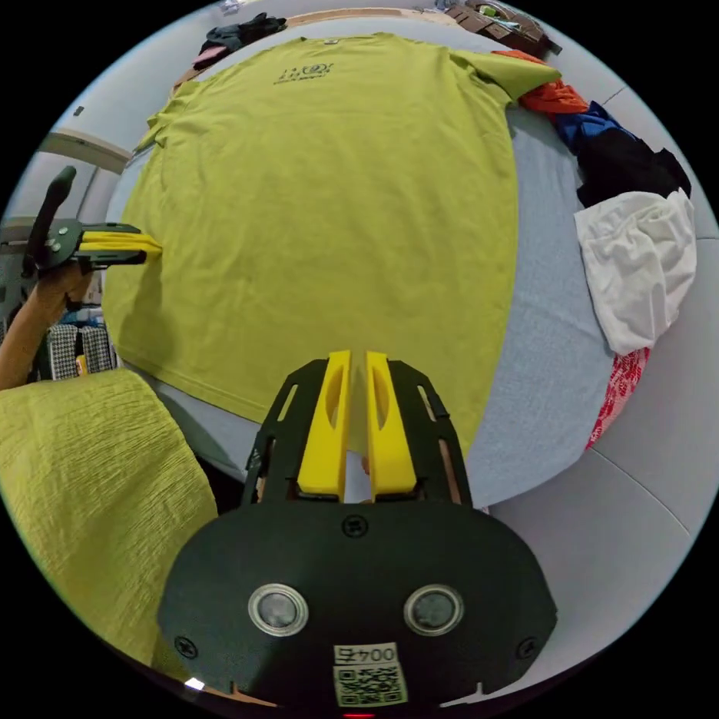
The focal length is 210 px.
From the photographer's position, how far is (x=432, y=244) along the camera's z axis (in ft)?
0.728

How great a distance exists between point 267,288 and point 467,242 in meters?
0.251

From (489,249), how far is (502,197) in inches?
3.60

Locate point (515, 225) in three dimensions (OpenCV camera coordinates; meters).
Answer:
(0.214, -0.185, 0.212)

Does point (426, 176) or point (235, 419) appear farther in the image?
point (235, 419)

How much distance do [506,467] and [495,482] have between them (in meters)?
0.033

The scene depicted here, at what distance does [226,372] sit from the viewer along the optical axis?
0.866 feet

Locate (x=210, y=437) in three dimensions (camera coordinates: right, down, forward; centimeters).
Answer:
(-24.9, 12.8, 29.1)

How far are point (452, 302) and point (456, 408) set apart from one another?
0.135 m

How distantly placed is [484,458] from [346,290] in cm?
30.8

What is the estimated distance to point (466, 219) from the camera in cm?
21.4

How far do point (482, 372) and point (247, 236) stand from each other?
34.9cm

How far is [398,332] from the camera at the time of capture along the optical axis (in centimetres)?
24.4

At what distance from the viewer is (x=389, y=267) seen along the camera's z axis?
0.752 ft

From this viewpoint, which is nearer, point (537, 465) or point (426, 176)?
point (426, 176)

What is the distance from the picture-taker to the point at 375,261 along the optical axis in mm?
228

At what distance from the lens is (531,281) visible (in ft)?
0.747

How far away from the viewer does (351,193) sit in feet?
0.699

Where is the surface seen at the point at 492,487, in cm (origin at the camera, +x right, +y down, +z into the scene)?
(22.6, 21.5, 28.0)

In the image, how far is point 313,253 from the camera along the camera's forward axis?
0.229 m
